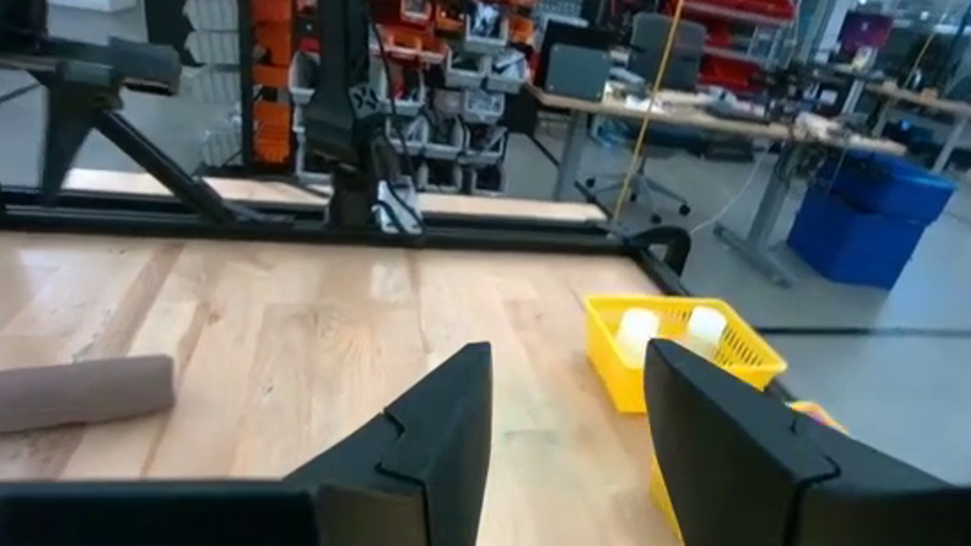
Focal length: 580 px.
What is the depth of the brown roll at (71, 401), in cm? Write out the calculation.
True size ≈ 3.9 cm
Edge pixels: (67, 364), (74, 424)
Size in pixels = √((74 - 67)² + (424 - 364)²) = 60 px
Depth = focal length × true size / size in pixels = 580 × 3.9 / 60 = 37.7 cm
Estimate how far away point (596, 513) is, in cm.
39.8
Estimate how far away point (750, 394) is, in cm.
8.1
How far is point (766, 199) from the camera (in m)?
3.021
